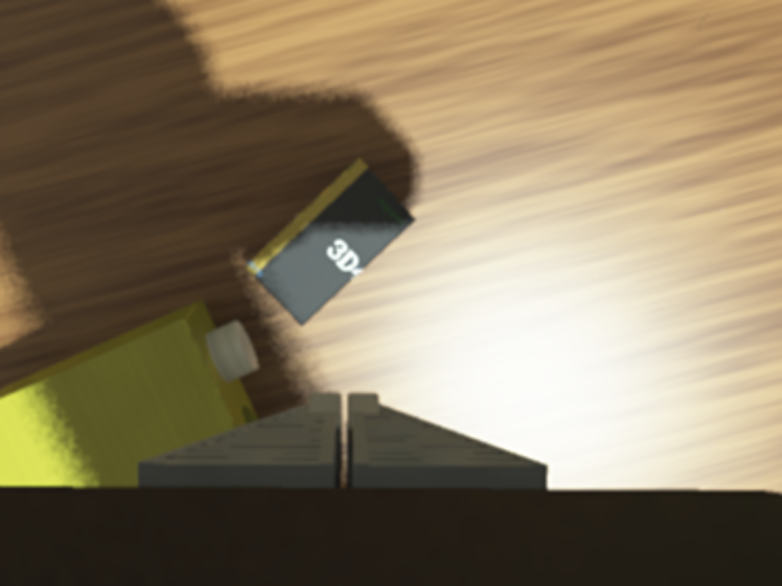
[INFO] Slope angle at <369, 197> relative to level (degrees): 0
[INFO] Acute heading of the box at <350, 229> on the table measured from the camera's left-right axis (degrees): 43
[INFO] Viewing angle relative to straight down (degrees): 10
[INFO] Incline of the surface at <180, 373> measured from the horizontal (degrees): 0
